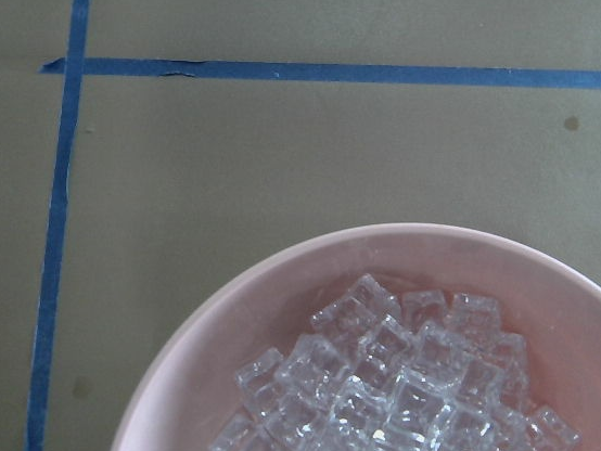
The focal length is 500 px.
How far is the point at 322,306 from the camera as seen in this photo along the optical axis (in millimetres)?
226

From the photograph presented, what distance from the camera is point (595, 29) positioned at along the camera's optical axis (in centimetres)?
27.7

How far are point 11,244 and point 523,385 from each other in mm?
267

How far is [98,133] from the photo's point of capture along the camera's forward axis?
0.913ft

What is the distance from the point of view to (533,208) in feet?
0.882

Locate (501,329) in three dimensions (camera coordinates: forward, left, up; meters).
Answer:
(0.219, -0.088, -0.045)

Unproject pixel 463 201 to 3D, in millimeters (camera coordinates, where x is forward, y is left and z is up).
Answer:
(270, -88, 13)

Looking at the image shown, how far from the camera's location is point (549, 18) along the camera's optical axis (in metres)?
0.279

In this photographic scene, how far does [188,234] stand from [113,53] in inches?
4.43

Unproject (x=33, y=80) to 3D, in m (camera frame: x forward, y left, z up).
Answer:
(0.282, 0.151, 0.082)

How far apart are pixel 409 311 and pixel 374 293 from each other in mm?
17

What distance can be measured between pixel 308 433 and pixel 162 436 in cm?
6.1

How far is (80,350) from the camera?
267mm

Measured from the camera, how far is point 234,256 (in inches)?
10.64

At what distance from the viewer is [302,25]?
0.924 feet

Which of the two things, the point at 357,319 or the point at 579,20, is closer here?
the point at 357,319

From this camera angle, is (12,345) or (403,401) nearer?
(403,401)

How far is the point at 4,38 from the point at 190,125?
12.0cm

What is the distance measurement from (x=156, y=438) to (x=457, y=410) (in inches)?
4.74

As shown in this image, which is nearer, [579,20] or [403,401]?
[403,401]

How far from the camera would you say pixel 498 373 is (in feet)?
0.697
